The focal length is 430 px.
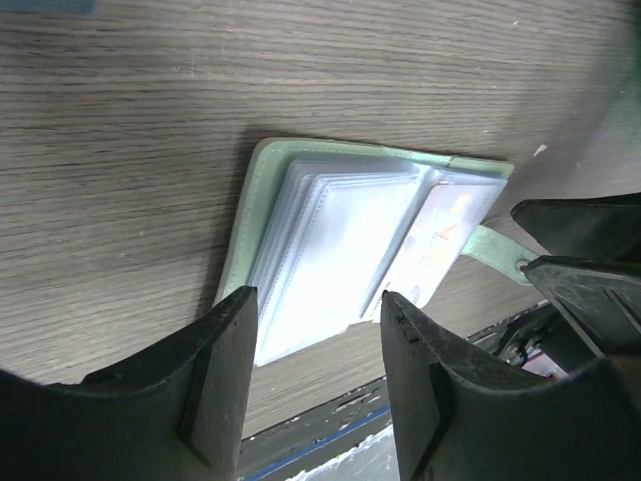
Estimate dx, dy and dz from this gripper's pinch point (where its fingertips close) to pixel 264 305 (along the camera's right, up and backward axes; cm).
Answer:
(-2.0, -0.6, -1.6)

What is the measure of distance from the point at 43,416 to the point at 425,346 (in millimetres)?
69

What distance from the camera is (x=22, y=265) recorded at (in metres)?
0.120

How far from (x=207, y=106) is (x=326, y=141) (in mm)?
46

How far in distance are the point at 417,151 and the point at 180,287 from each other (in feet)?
0.363

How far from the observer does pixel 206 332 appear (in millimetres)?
101

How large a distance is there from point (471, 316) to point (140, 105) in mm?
318

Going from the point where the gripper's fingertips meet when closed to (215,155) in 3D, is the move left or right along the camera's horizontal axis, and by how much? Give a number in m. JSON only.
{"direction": "left", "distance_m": 0.031}

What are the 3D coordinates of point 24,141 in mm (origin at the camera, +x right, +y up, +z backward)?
(-70, 23, -102)

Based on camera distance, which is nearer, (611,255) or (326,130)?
(326,130)

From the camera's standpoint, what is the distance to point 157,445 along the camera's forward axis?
6.0 cm

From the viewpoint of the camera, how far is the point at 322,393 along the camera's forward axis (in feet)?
0.950

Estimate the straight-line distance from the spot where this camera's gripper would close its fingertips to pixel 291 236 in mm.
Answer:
22

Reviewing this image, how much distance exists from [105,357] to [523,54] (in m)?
0.207

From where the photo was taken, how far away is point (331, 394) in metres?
0.300

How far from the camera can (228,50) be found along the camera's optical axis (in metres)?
0.115

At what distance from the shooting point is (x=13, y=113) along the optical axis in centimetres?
9.7

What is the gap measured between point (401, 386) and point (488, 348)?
386 millimetres

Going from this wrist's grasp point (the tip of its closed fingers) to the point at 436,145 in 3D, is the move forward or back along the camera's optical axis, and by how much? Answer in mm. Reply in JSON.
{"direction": "forward", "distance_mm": 41}

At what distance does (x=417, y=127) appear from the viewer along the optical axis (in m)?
0.175

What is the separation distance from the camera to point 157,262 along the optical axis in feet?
0.479

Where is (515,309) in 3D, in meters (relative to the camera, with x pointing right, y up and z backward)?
(0.191, -0.067, -0.420)

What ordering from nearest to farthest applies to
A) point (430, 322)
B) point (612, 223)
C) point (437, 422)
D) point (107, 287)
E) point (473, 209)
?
point (437, 422), point (430, 322), point (107, 287), point (473, 209), point (612, 223)

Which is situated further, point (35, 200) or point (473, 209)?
point (473, 209)

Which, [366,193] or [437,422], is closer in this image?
[437,422]

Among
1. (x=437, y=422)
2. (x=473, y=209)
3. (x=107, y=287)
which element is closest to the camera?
(x=437, y=422)

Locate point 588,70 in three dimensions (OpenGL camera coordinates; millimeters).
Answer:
(138, 88, -220)
